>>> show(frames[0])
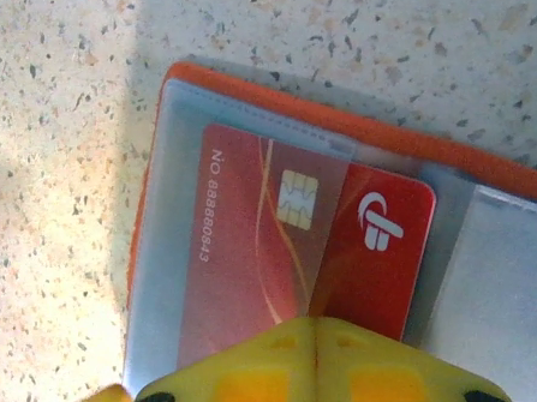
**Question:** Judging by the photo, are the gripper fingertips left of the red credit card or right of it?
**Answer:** left

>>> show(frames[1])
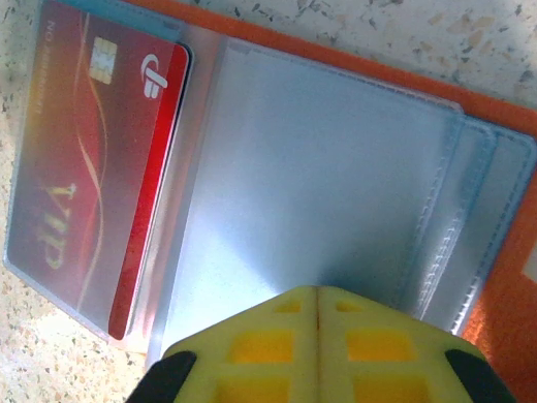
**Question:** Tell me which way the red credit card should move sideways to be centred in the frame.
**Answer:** right

